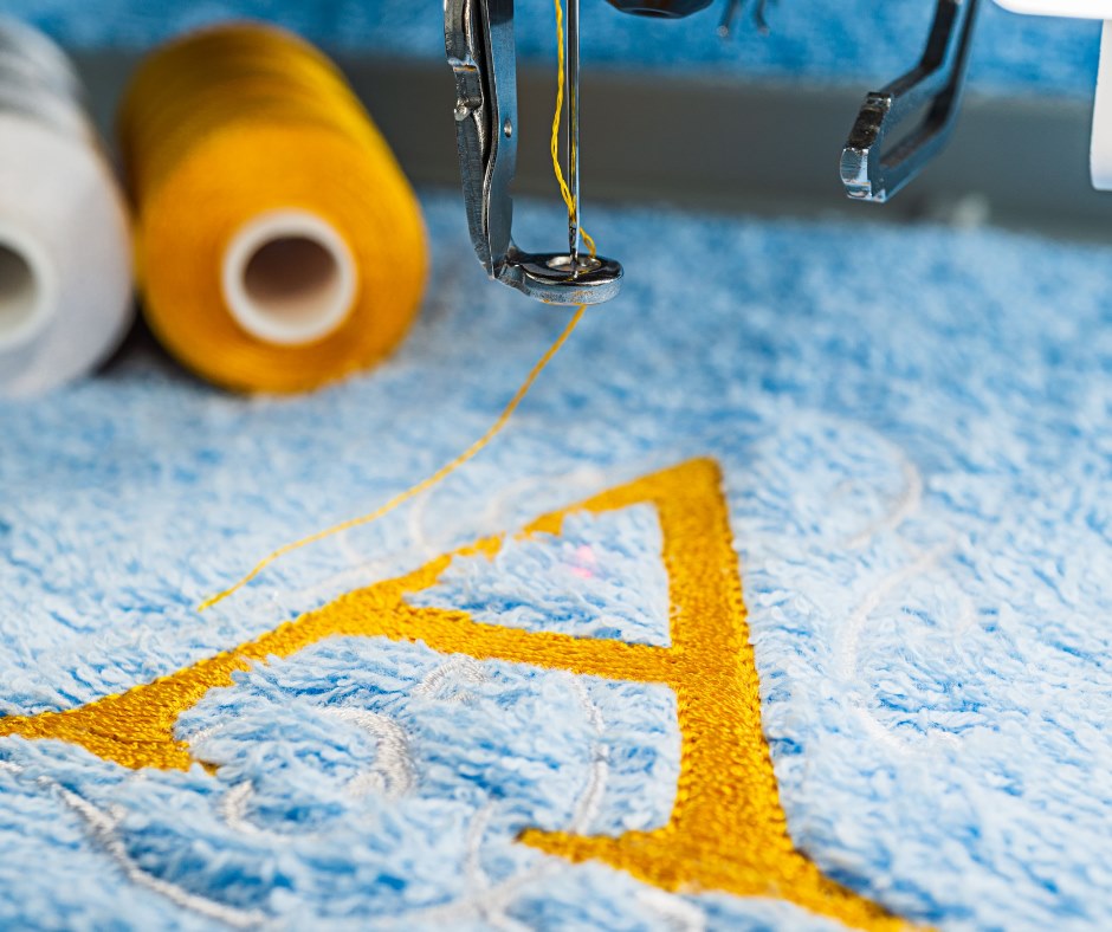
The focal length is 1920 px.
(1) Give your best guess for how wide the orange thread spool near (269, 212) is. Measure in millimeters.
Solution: 33 mm.
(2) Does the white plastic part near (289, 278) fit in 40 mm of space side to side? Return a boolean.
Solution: True
